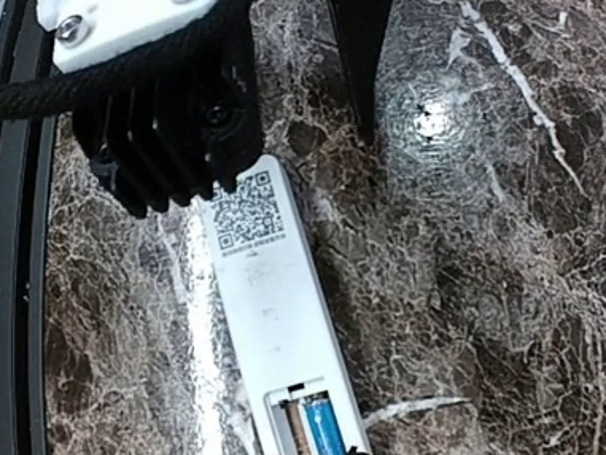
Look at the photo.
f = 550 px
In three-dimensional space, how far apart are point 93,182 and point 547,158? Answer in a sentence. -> Taking depth into account, point 93,182 and point 547,158 are 8.1 in apart.
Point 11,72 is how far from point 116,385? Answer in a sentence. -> As the crow flies, point 116,385 to point 11,72 is 7.5 in.
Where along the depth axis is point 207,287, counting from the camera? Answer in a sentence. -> The camera is separated from point 207,287 by 8.8 in.
